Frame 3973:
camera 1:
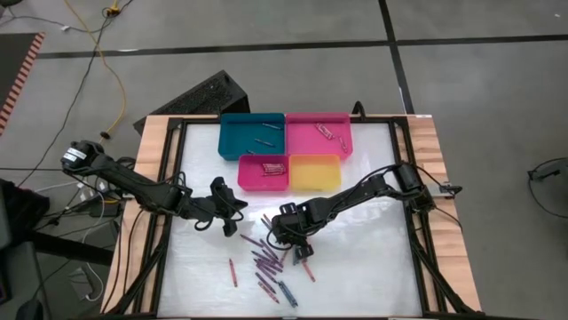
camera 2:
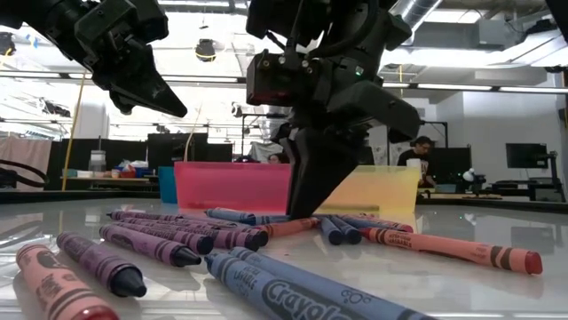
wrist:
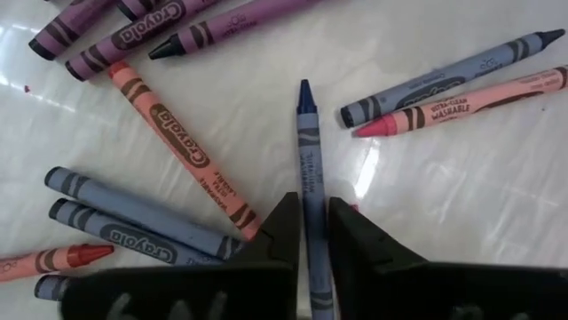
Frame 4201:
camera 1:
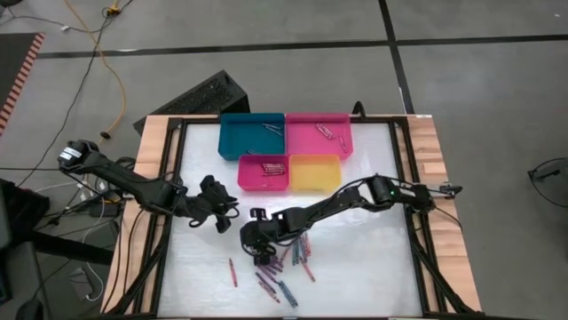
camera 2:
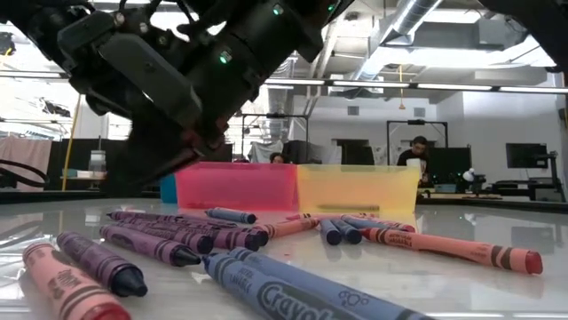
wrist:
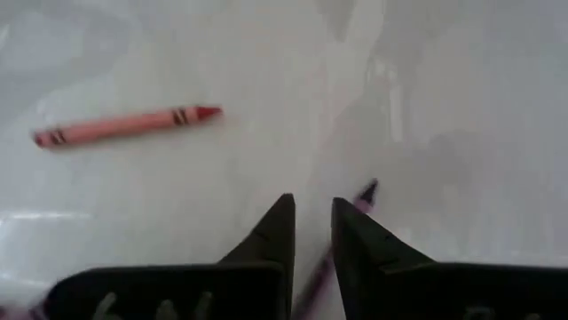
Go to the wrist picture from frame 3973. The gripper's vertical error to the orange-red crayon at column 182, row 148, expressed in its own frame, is one inch up.
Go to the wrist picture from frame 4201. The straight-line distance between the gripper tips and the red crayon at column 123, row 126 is four inches.
